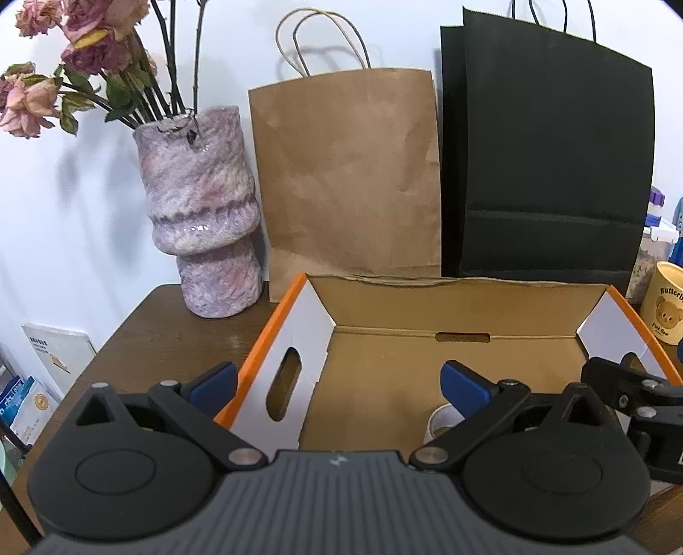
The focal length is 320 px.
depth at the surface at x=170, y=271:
48 centimeters
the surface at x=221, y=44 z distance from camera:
30 centimeters
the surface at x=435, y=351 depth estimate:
30 centimeters
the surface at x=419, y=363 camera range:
29 centimeters
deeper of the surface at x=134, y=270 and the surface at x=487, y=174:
The surface at x=134, y=270
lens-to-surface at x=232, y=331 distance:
35 centimeters
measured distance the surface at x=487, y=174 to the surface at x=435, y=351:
18 centimeters
